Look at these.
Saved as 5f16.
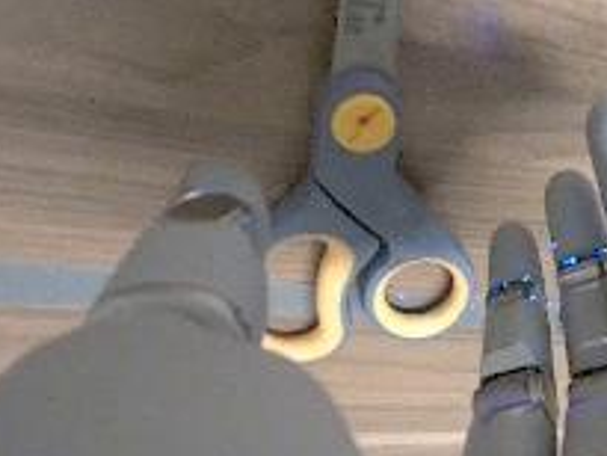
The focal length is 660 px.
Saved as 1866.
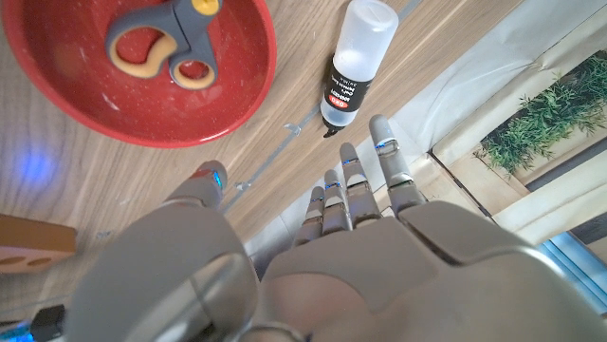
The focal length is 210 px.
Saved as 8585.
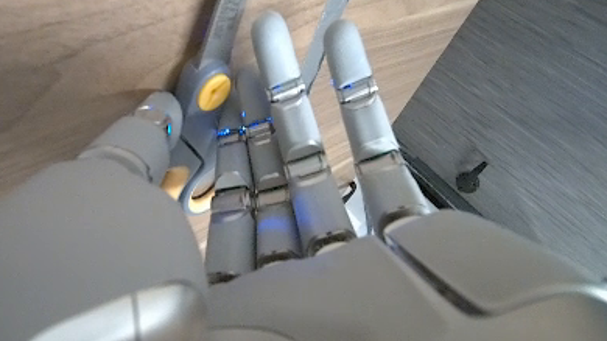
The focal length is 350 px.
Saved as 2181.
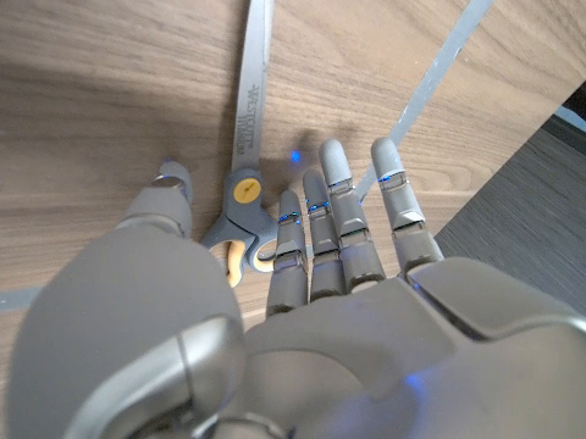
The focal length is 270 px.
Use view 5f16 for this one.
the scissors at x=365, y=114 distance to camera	17 centimeters
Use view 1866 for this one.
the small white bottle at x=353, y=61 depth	26 centimeters
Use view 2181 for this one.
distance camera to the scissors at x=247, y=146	14 centimeters
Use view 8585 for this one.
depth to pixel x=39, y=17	8 centimeters
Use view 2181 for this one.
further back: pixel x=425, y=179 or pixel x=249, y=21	pixel x=425, y=179
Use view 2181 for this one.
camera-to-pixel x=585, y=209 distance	113 centimeters
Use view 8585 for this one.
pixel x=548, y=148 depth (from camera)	139 centimeters
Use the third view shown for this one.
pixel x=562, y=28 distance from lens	133 centimeters
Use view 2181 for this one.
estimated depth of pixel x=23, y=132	10 centimeters
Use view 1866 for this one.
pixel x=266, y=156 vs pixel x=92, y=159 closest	pixel x=92, y=159
